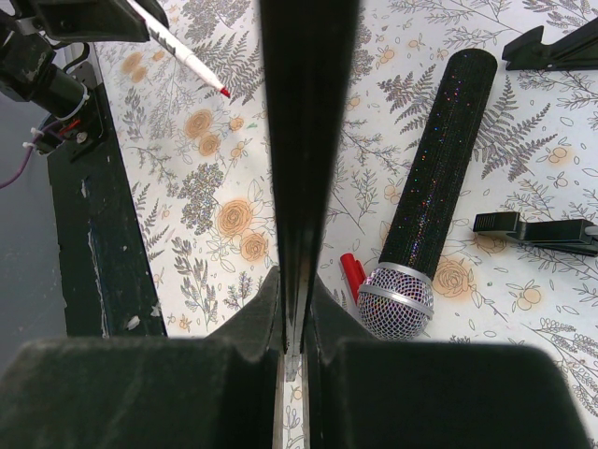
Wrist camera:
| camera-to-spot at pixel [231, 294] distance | 13 in. |
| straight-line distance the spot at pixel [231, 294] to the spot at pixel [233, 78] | 10 in. |
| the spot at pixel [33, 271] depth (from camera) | 18 in. |
